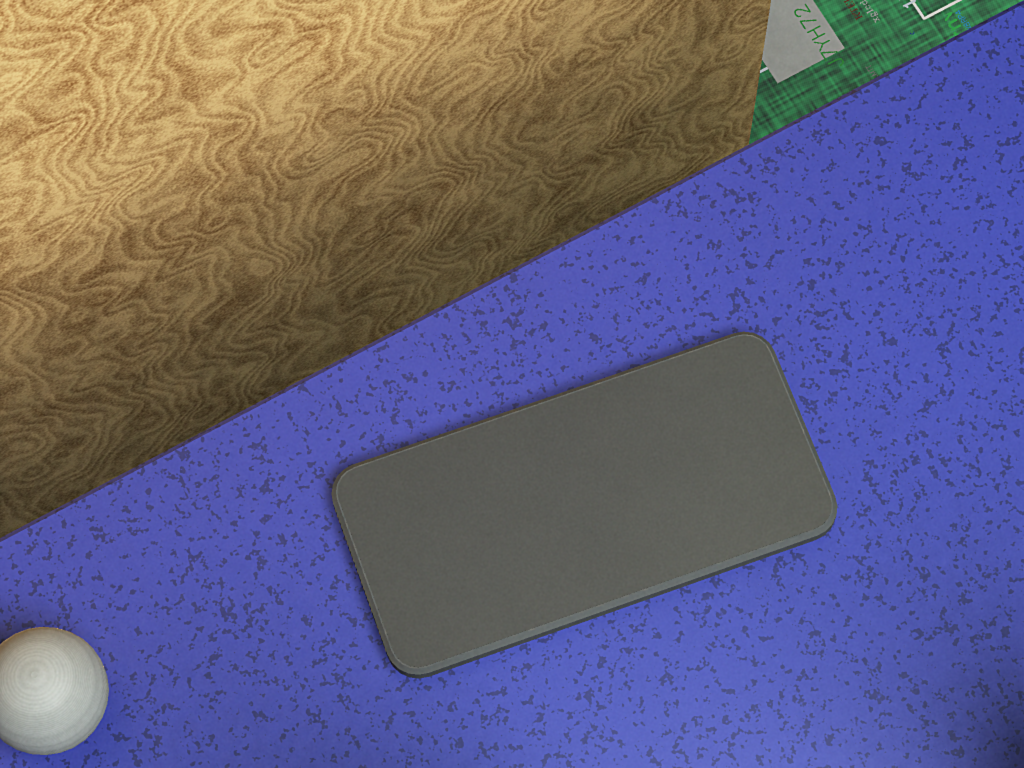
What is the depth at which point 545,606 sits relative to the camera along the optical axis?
982 mm

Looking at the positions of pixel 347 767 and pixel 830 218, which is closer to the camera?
pixel 347 767

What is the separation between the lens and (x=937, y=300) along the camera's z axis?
40.35 inches

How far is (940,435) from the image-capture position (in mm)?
1009

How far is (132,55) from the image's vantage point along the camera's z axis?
3.843 ft

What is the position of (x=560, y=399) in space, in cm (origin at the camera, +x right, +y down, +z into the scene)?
(1.6, 0.5, 100.5)

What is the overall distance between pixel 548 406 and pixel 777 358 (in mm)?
77

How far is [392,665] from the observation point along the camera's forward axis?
0.98 meters

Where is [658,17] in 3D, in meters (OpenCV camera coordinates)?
(0.067, -0.167, 1.402)

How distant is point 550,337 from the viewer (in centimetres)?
102.2

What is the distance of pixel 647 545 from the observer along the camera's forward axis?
0.99 meters

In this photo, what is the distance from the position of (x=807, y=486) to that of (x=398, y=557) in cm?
13.4

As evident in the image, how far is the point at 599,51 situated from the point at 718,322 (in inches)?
15.79

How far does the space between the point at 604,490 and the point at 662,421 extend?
3.0 cm

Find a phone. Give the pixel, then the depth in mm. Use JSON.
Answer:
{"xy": [582, 504], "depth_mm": 993}

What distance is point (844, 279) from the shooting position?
1028 mm
